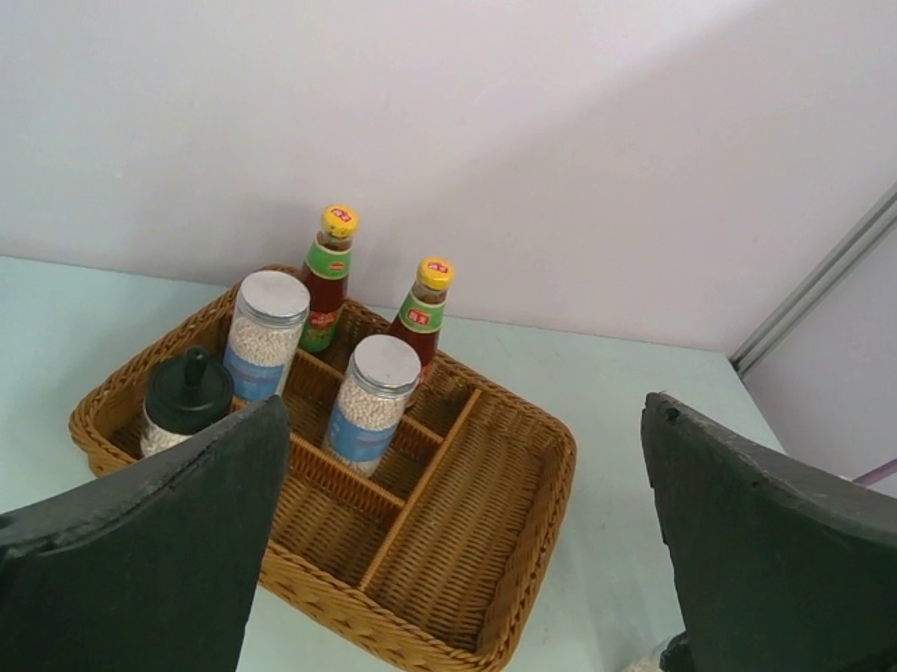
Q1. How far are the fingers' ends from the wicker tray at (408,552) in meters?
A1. 0.441 metres

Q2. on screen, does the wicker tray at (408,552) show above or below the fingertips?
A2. below

